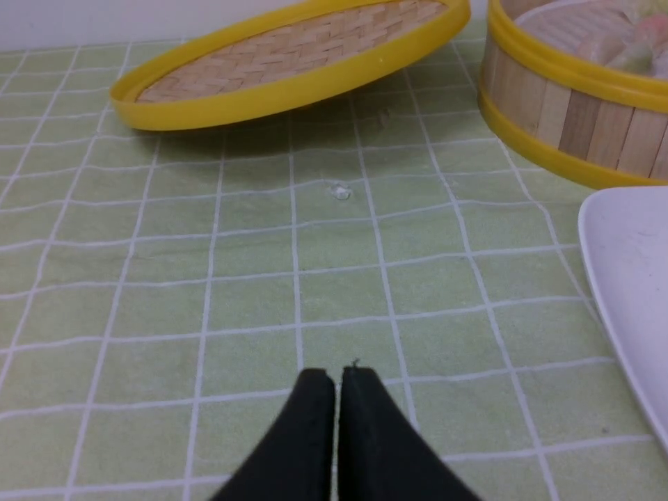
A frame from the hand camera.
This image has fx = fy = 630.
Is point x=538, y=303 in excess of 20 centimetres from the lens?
Yep.

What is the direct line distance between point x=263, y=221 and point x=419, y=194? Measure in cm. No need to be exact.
They're about 10 centimetres apart.

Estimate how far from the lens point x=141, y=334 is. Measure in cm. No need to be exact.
31 centimetres from the camera.

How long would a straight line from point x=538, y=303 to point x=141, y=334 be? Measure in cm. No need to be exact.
~20 centimetres

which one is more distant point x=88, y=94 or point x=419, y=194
Looks like point x=88, y=94.

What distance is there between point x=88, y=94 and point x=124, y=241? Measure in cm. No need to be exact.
Close to 20 centimetres.

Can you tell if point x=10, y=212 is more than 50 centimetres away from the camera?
Nope.

